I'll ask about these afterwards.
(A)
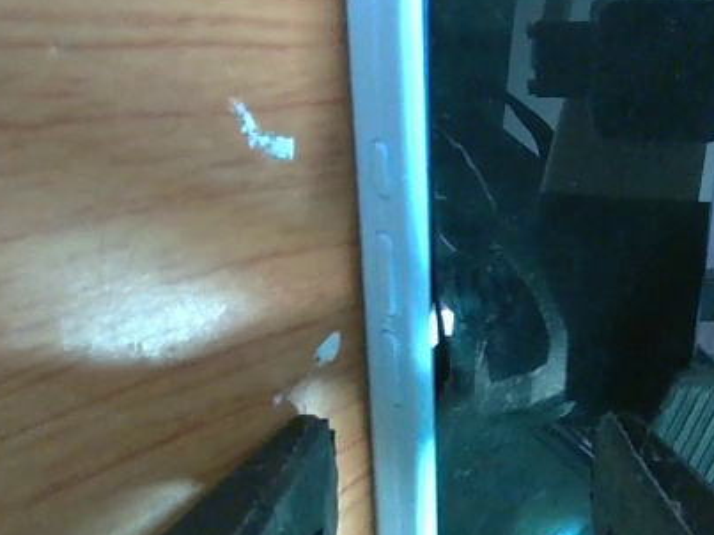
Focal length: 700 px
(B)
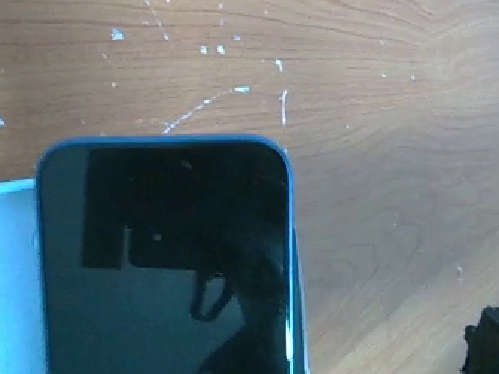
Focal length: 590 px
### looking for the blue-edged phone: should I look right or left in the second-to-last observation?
right

